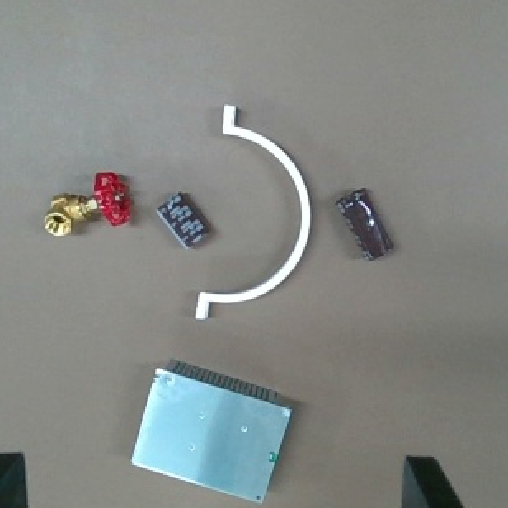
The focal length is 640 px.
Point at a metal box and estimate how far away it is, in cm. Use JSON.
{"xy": [213, 428], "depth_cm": 59.3}
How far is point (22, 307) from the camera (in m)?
0.628
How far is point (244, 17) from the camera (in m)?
0.582
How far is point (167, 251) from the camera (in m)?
0.613
